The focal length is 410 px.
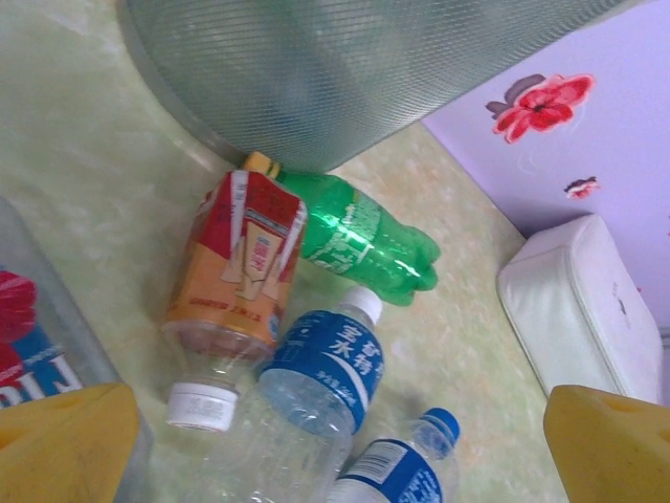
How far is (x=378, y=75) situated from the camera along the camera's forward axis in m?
0.220

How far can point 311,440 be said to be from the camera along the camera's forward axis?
0.194 meters

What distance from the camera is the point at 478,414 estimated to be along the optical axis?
1.301 feet

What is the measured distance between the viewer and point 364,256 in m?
0.283

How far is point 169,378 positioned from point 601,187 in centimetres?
61.8

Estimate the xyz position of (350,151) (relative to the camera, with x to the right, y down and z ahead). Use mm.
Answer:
(11, -72, 297)

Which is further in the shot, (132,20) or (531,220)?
(531,220)

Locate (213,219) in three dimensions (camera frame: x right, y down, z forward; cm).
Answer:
(-6.4, -1.6, 21.5)

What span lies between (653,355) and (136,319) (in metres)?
0.645

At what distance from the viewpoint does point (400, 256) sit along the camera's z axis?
11.69 inches

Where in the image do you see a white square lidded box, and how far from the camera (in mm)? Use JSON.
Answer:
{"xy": [581, 304], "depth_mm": 450}

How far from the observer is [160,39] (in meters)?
0.238

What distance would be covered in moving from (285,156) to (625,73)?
1.405 ft

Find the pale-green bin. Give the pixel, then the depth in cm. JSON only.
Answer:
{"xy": [345, 63], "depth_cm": 21.3}

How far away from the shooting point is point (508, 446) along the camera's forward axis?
412 mm

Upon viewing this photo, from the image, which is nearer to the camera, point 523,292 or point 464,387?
point 464,387

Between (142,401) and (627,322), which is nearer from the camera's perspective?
(142,401)

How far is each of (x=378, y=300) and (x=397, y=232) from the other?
2.05 inches

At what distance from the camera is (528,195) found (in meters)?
0.622
